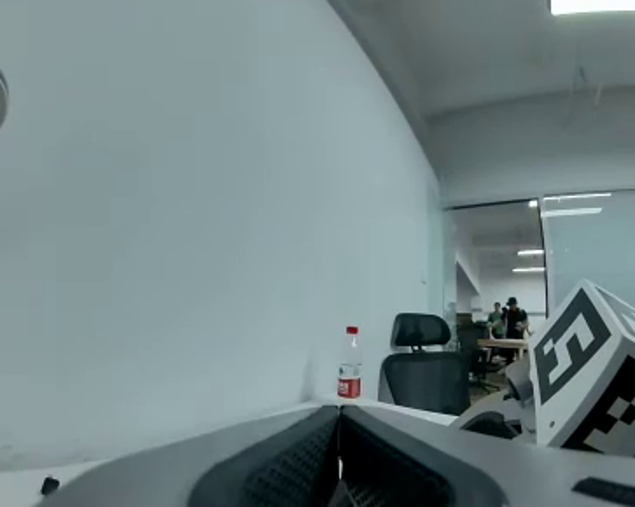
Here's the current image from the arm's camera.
> Can you tell me whether the spot at (443, 72) or the spot at (322, 90) is closer to the camera?
spot at (322, 90)
> Can you tell me whether the spot at (490, 93) or the spot at (562, 249) is closer to the camera?
spot at (562, 249)
> Can you tell me whether the spot at (140, 278) or the spot at (548, 88) is closer to the camera?
spot at (140, 278)
> The spot at (452, 125) is how far from the camera (m)?
2.73
